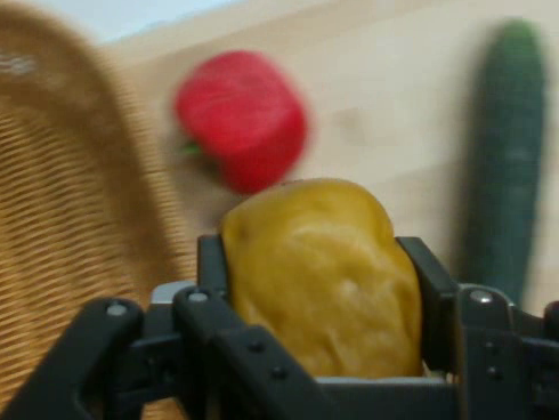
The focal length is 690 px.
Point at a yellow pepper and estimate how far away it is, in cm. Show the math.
Pixel: (323, 274)
Edges: (232, 298), (415, 269)
Size in pixels = √((415 - 232)² + (298 - 269)²) = 185 px
Real size ≈ 4.1 cm
Depth = focal length · real size / size in pixels = 690 · 4.1 / 185 = 15.3 cm
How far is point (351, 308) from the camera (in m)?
0.145
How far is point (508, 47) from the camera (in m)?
0.392
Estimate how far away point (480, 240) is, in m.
0.370
